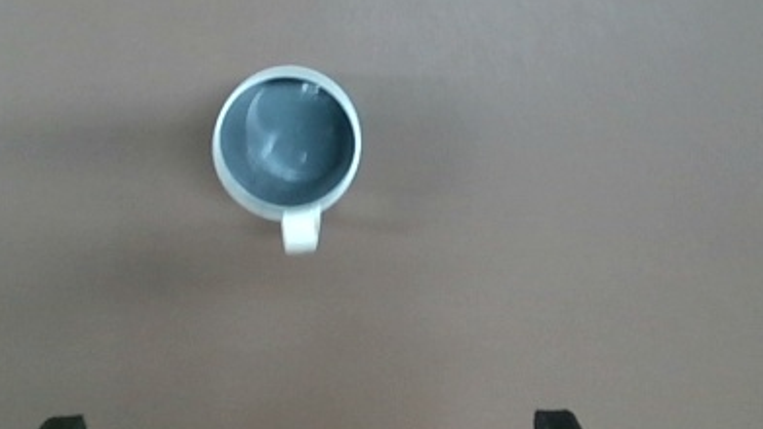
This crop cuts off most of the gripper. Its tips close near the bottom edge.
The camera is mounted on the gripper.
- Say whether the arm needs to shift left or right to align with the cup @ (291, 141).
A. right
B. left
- B.
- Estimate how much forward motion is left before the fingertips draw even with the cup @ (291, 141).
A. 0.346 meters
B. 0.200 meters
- A.
